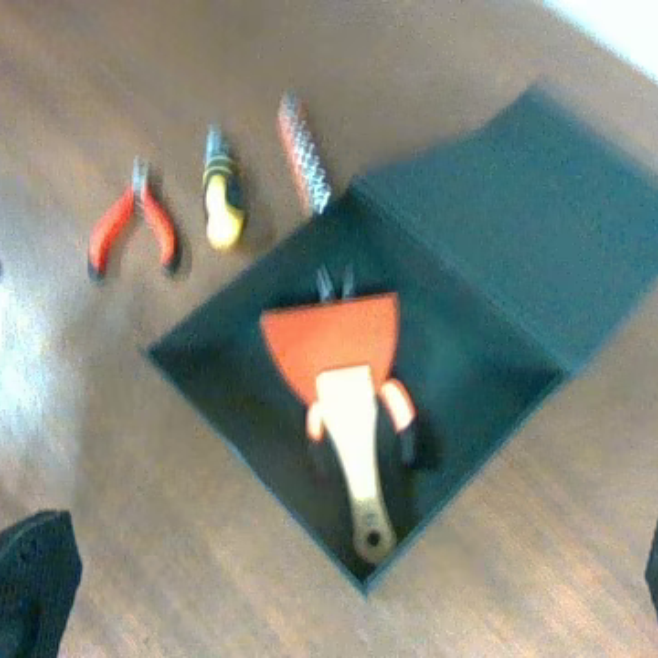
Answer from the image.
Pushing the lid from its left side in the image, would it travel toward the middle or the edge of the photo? the edge
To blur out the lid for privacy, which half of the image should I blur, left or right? right
